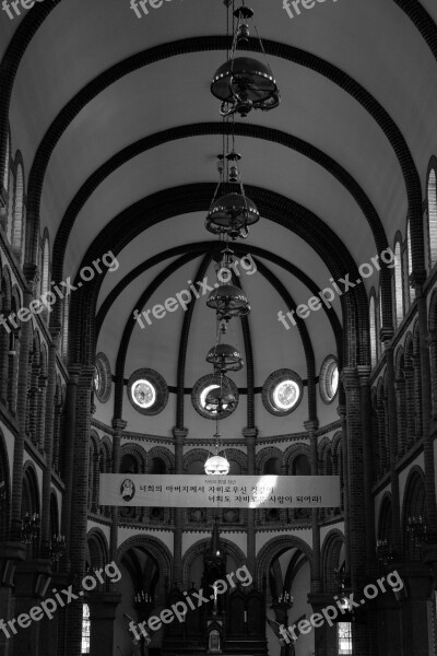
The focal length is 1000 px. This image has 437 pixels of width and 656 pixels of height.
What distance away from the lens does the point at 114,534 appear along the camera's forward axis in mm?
43125

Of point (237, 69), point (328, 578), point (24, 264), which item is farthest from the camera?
point (328, 578)

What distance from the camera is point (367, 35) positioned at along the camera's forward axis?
26.8 m

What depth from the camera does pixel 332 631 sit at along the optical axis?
41156 millimetres

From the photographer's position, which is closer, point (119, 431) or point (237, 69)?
point (237, 69)

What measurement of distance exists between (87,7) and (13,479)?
1233 centimetres

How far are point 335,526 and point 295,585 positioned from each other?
7304 mm

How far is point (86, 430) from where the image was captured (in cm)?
3659

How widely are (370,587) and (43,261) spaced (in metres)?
15.3

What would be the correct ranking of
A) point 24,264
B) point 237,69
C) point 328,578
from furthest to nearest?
point 328,578, point 24,264, point 237,69

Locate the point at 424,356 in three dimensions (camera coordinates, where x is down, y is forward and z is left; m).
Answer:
(0.79, 27.17, -5.62)

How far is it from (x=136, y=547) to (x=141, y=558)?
2.66 metres

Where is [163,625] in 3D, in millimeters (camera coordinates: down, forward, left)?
(13409, 44844, 2485)

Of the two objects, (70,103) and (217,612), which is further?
(217,612)

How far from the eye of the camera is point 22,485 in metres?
27.4

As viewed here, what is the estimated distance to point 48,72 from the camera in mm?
26594

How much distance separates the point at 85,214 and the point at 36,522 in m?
12.0

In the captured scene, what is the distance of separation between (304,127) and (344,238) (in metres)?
5.82

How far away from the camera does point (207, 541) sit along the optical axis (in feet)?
149

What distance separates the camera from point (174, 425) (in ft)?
156

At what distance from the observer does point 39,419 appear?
31031 millimetres

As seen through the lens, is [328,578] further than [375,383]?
Yes

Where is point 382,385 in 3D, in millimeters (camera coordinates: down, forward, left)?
(1986, 34469, -5692)
